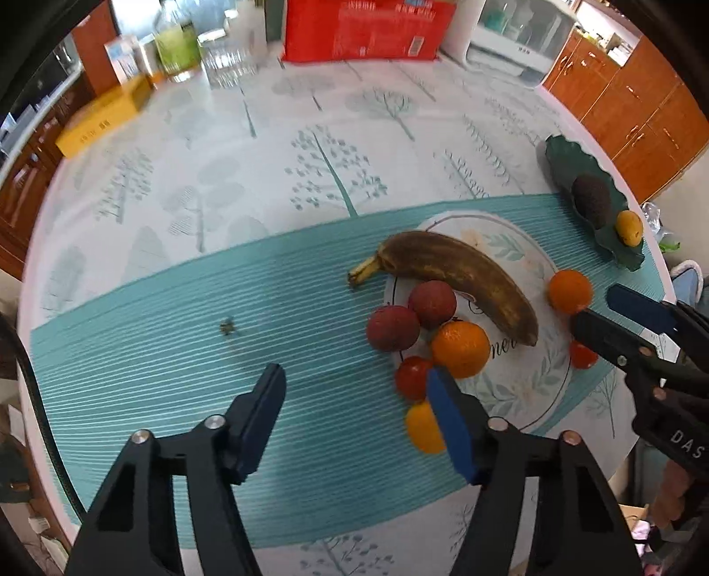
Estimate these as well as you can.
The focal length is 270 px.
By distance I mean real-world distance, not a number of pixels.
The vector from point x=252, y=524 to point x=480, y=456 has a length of 17.2 centimeters.
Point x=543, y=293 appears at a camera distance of 21.4 centimeters.
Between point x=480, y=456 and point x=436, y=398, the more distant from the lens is point x=436, y=398.
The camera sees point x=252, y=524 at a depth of 13.4 centimeters.
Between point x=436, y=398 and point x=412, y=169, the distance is 21.6 centimeters.
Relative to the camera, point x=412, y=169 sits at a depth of 24.0 centimeters.
